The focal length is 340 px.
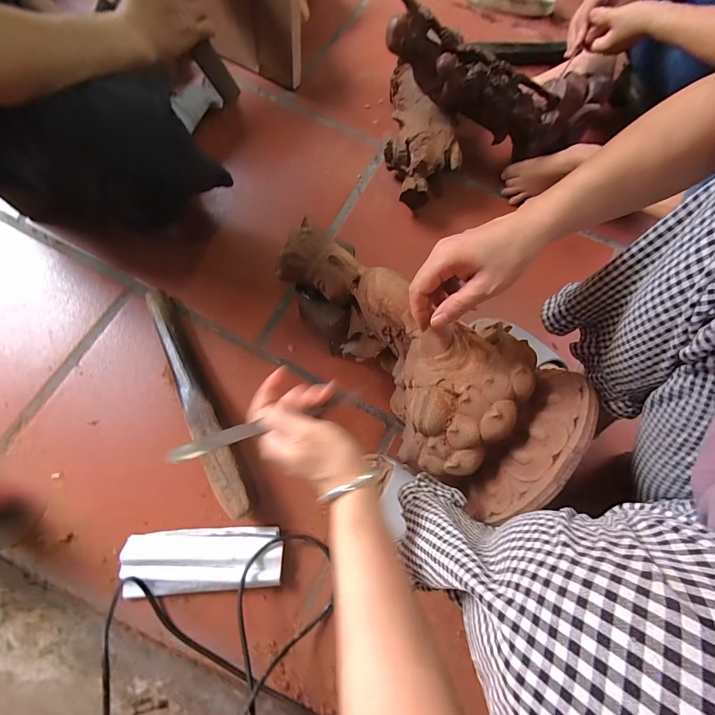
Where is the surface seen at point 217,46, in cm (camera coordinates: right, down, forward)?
(-30.3, -67.3, 74.2)

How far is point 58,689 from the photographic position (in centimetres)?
37.0

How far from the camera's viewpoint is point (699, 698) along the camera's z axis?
98mm

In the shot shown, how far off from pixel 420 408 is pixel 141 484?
1.507 ft

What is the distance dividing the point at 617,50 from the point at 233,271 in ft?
2.706

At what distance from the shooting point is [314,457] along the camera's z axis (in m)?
0.271

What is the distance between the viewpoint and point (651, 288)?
11.28 inches

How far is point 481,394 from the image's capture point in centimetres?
34.3

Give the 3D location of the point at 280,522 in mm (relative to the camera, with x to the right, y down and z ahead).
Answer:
(-114, 244, 508)

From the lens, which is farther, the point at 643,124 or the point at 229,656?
the point at 229,656

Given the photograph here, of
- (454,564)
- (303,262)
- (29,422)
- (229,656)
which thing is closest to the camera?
(454,564)

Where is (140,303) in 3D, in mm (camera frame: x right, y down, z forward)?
(-380, -95, 600)

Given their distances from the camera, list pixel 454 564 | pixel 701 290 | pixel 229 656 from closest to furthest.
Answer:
pixel 454 564 < pixel 701 290 < pixel 229 656

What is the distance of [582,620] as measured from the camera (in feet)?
0.404

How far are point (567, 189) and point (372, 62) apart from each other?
0.884 meters

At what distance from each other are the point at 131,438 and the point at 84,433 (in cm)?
6.9

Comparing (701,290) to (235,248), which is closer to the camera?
(701,290)

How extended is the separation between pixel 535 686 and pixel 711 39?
91.7cm

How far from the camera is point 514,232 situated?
292mm

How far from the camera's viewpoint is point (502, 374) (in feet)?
1.141

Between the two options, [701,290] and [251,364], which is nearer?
[701,290]

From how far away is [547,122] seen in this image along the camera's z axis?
0.663 metres

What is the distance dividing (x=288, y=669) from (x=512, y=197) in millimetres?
888
